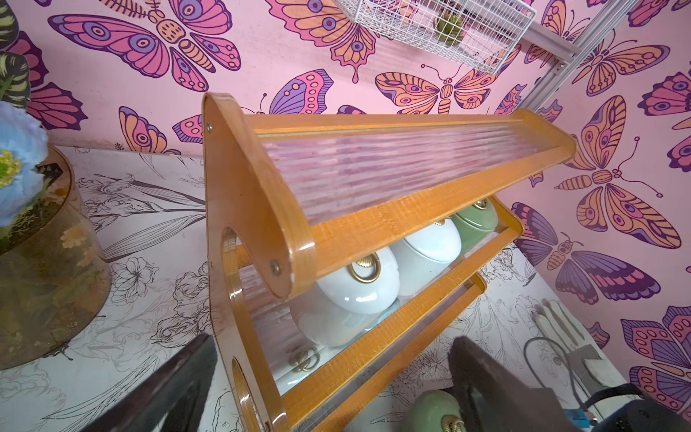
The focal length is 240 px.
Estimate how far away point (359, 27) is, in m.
0.453
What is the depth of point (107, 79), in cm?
38.6
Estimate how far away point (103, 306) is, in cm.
30.3
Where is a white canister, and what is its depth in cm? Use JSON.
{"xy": [334, 311], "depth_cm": 16.6}
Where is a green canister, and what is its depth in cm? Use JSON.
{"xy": [476, 221], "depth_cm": 27.5}
